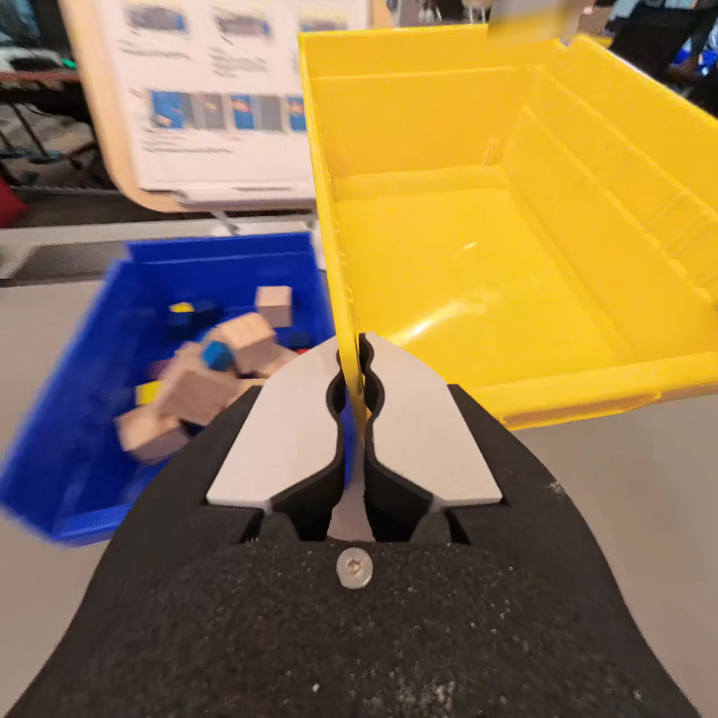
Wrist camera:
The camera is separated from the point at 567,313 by 22.8 centimetres.
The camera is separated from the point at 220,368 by 28.4 centimetres.
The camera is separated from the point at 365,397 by 10.7 centimetres.
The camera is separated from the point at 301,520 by 7.1 centimetres.
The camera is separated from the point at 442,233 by 26.9 centimetres.
